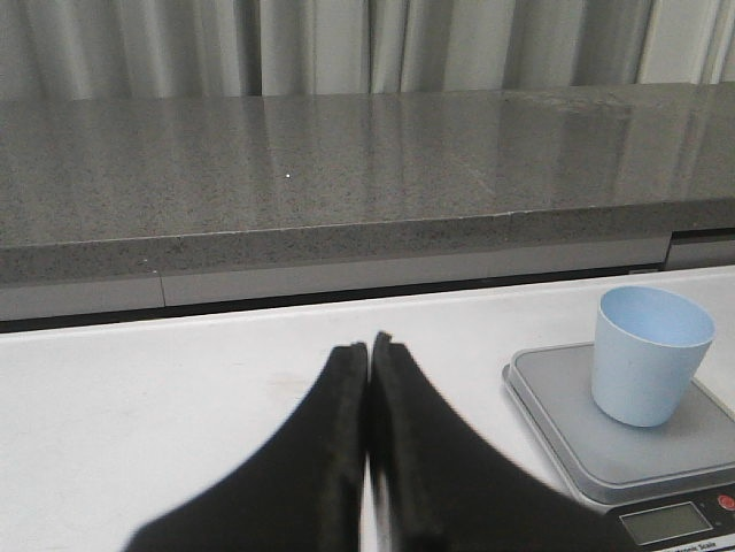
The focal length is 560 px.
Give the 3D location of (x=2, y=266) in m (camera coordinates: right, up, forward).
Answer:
(-0.344, -0.015, 0.535)

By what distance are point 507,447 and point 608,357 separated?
0.11m

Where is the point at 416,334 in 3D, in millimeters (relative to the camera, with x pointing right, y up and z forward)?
(48, -85, 570)

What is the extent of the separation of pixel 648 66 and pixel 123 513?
1.28 m

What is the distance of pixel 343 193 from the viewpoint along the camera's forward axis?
0.65 metres

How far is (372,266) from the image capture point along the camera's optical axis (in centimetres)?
61.7

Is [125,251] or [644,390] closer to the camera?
[644,390]

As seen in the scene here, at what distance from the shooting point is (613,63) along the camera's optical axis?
4.042ft

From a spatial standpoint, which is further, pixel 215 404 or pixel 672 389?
pixel 215 404

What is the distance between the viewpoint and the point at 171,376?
1.679 ft

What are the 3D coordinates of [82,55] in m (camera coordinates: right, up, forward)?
(-0.516, 0.350, 1.023)

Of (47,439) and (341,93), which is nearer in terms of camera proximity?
(47,439)

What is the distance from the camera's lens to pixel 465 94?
112.6 cm

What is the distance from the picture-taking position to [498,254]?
2.110 ft

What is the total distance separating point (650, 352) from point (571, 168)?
413mm

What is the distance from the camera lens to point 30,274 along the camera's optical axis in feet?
1.78

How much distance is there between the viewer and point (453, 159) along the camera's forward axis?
0.76m

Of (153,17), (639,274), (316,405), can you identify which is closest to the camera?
(316,405)

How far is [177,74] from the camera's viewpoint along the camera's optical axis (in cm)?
107.8

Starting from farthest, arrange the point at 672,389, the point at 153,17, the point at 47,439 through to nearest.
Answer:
the point at 153,17 > the point at 47,439 > the point at 672,389

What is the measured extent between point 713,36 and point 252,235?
45.04 inches

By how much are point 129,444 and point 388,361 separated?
405mm

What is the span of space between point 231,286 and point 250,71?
64.0 centimetres
